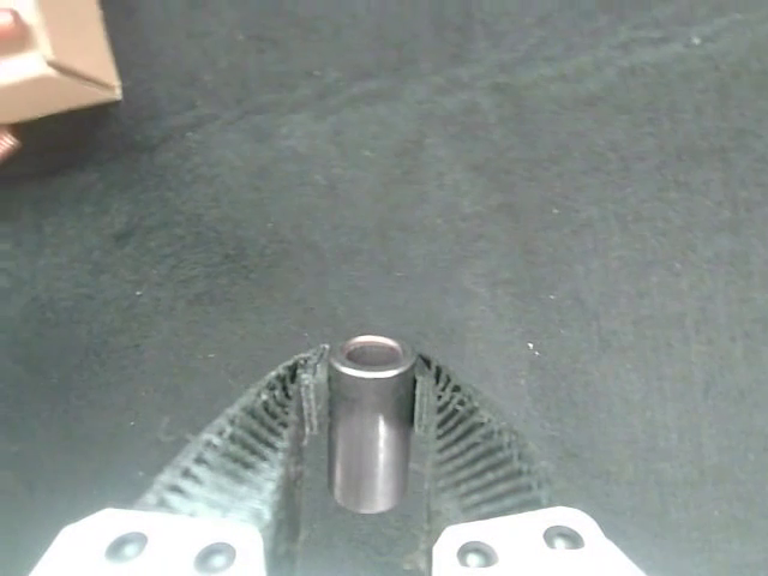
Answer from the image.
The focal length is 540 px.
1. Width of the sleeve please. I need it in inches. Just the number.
0.7
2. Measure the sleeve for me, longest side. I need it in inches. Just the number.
1.6
